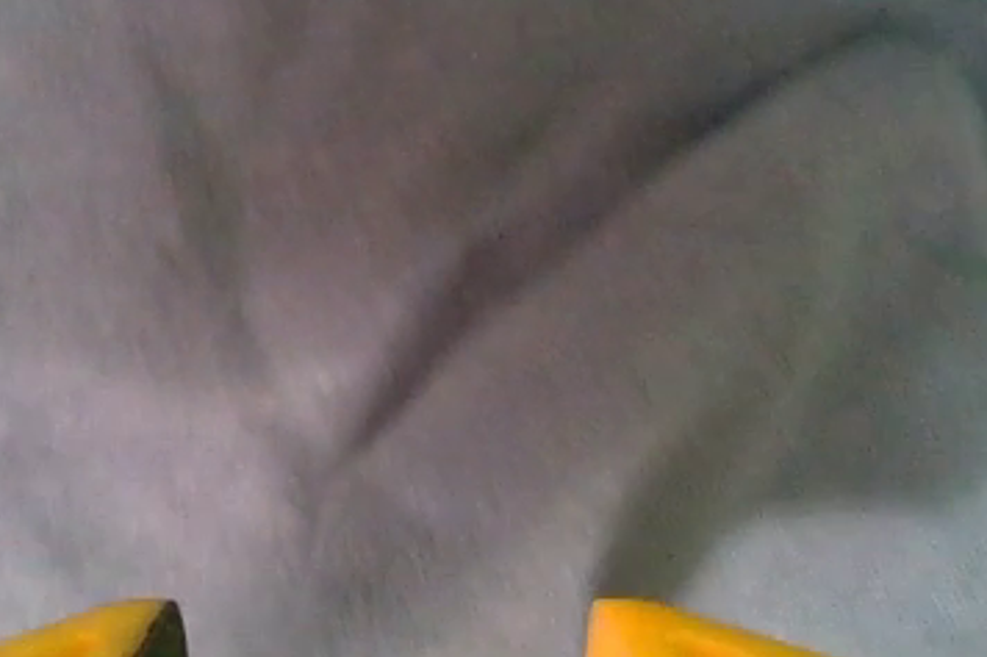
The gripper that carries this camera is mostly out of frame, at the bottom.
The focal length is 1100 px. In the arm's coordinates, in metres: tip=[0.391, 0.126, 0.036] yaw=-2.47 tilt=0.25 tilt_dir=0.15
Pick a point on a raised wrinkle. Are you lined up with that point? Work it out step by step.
Raised wrinkle: pixel (600, 370)
Where the gripper would land: (428, 515)
Gap right in the image ≈ 0.016 m
Gap up in the image ≈ 0.018 m
Image right, in the arm's axes = (cos(yaw), sin(yaw)) = (cos(-2.47), sin(-2.47)) = (-0.783, -0.622)
Image up, in the arm's axes = (-sin(yaw), cos(yaw)) = (0.622, -0.783)
Move = gap right × image right + gap up × image up = 0.016 × (-0.783, -0.622) + 0.018 × (0.622, -0.783) = (-0.001, -0.024) m
New position = tip + move = (0.391, 0.126) + (-0.001, -0.024) = (0.390, 0.102) m
Distance to move = √((-0.001)² + (-0.024)²) = 0.024 m
Lined up (within 0.02 m)? 0.024 ≥ 0.02, so no
